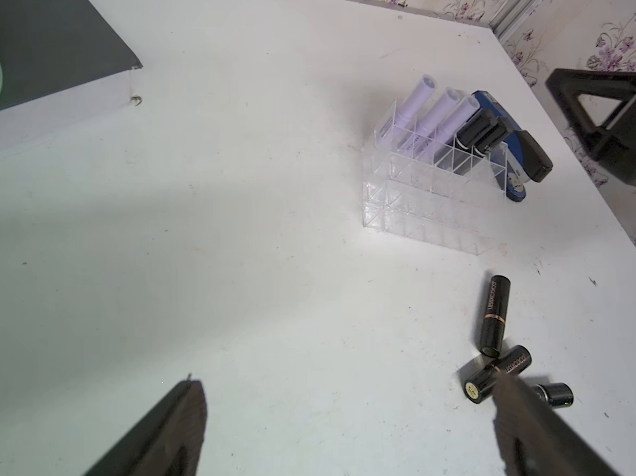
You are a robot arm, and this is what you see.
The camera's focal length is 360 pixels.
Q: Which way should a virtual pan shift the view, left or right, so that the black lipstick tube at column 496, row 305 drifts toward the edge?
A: Left
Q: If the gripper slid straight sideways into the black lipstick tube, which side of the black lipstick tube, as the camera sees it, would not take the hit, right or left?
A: Right
